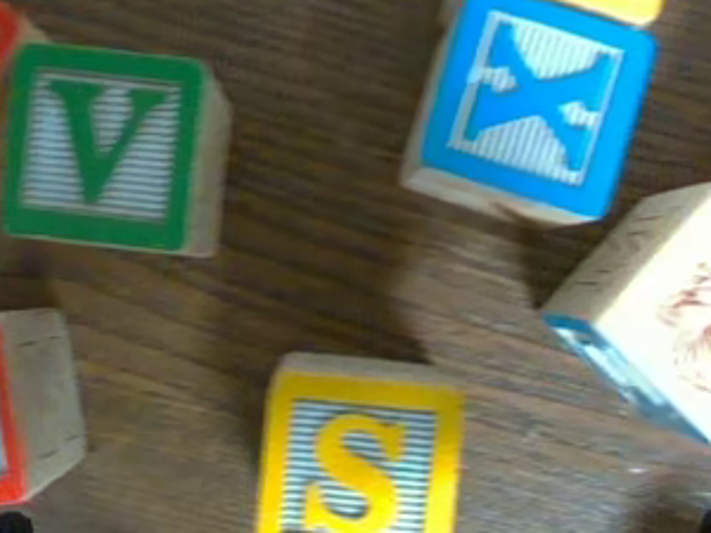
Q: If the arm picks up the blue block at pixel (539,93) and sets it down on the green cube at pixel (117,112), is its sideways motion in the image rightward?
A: no
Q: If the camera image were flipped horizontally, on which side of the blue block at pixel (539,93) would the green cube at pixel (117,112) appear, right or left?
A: right
